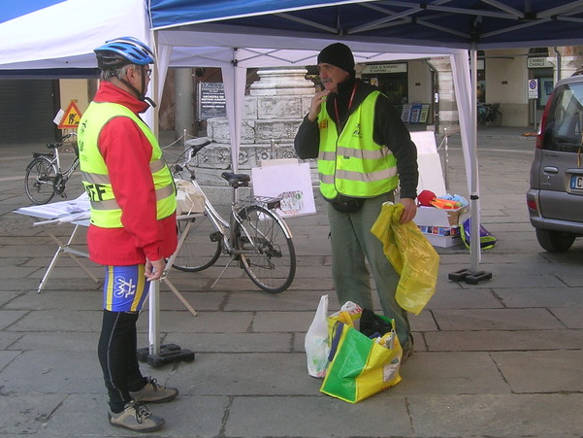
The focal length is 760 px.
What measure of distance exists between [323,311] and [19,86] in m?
19.5

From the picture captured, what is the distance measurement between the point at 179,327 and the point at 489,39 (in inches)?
122

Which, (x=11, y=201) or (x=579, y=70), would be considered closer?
(x=11, y=201)

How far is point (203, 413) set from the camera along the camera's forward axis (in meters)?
3.81

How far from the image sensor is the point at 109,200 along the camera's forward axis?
3.38 meters

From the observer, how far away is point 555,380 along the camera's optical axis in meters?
4.14

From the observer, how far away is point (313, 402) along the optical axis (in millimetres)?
3906

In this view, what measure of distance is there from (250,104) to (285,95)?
1.73 ft

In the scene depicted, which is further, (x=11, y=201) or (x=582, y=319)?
(x=11, y=201)

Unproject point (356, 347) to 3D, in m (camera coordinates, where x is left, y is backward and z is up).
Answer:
(-0.33, -3.91, -0.65)

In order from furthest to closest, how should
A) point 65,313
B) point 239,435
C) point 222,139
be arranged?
1. point 222,139
2. point 65,313
3. point 239,435

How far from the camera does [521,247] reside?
7486mm

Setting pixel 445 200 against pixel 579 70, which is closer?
pixel 445 200

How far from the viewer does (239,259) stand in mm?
6258

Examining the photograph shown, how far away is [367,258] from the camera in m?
4.38

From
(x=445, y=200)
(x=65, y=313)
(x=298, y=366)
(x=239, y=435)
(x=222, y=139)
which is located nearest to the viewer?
(x=239, y=435)

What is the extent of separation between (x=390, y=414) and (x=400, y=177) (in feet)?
3.93

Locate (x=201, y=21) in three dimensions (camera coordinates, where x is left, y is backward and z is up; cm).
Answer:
(45, -378, 99)

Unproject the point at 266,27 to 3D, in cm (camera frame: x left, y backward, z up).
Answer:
(16, -480, 122)

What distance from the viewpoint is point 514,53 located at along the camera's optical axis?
2911 centimetres

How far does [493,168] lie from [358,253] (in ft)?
36.4

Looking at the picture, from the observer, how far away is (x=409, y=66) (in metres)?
33.1

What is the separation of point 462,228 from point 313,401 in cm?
390
